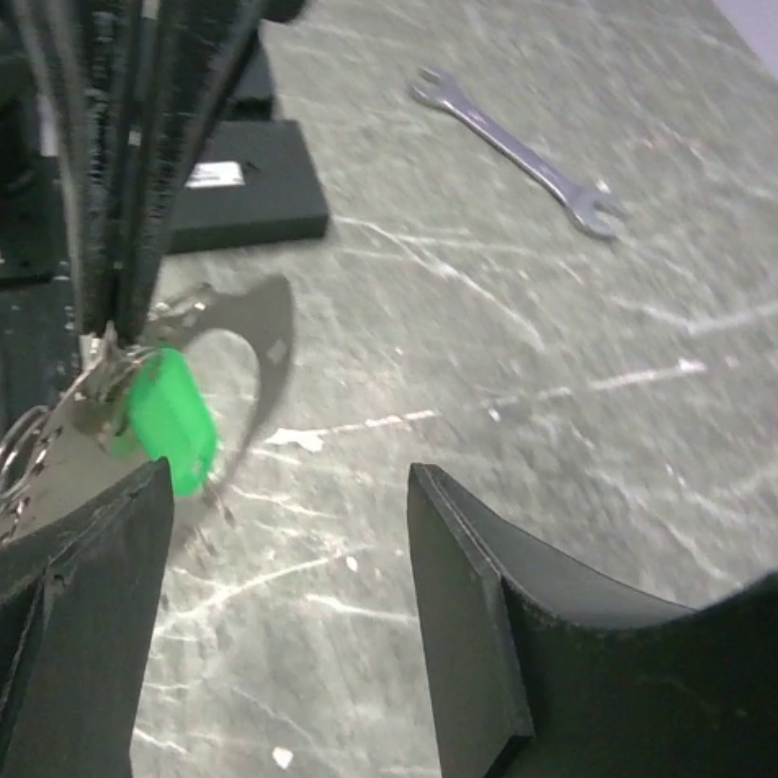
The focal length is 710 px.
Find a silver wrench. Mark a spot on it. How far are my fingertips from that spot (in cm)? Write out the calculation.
Where the fingertips would meet: pixel (291, 478), depth ≈ 14.9 cm
Silver wrench: pixel (437, 93), depth ≈ 62.0 cm
Ahead = object depth − fingertip depth = 62.0 − 14.9 = 47.1 cm
Right of the fingertips ≈ 11.0 cm
Down from the fingertips ≈ -27.8 cm
Total distance = √(ahead² + right² + down²) = √(47.1² + 11.0² + (-27.8)²) = 55.8 cm
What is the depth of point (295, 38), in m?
0.636
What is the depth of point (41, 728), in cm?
7.8
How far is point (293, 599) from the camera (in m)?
0.391
